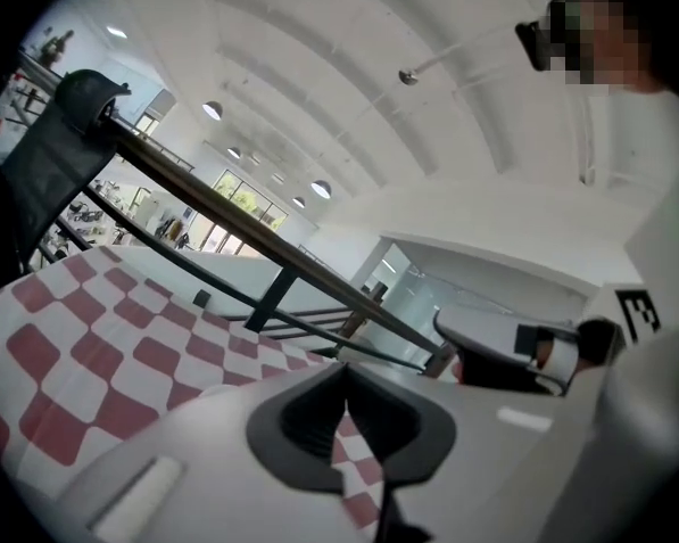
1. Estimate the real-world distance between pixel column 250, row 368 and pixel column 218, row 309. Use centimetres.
168.2 cm
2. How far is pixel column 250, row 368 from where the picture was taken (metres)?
0.350 m
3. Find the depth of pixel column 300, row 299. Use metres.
2.155 m
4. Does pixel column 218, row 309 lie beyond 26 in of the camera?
Yes
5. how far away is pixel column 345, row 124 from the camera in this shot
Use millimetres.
2864 mm
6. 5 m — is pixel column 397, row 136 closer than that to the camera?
Yes
